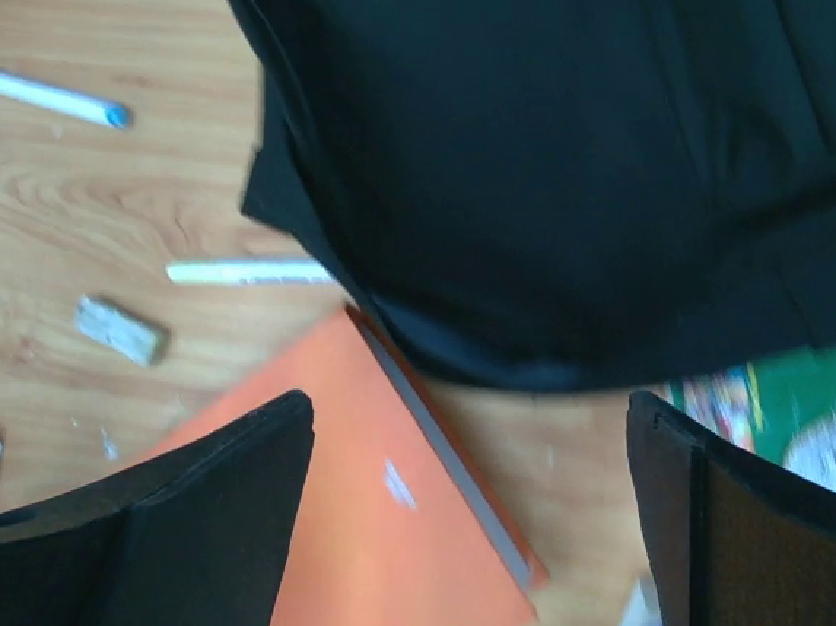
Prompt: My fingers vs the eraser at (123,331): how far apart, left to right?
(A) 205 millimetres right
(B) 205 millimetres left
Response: (B) 205 millimetres left

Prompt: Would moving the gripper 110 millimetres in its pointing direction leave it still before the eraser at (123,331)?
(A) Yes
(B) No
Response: (A) Yes

